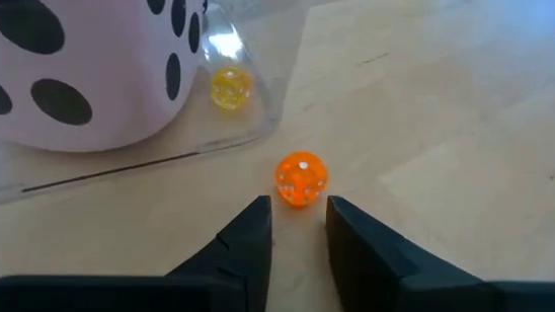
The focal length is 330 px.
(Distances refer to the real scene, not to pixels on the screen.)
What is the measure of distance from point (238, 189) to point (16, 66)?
0.259ft

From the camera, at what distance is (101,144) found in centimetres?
11.7

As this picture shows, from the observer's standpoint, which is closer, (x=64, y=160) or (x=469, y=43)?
(x=64, y=160)

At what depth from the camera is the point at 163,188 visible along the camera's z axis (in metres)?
0.119

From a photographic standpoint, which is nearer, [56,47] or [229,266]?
[229,266]

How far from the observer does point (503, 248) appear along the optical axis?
0.388 feet

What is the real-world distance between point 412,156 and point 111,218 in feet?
0.398

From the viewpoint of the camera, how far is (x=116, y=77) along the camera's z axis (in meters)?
0.100

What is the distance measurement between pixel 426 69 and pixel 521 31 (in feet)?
0.398

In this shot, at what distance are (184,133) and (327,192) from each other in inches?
2.54

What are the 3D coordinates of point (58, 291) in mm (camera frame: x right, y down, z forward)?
(-24, 15, 35)

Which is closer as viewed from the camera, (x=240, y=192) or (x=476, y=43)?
(x=240, y=192)

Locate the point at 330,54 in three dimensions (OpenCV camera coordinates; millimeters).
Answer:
(30, -59, 190)

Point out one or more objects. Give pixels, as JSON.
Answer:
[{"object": "tiny orange see-through die", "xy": [299, 178]}]

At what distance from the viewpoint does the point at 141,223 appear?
0.356 feet

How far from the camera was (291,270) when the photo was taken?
0.342 feet

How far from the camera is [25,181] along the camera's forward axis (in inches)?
4.45

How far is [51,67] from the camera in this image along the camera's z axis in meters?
0.093
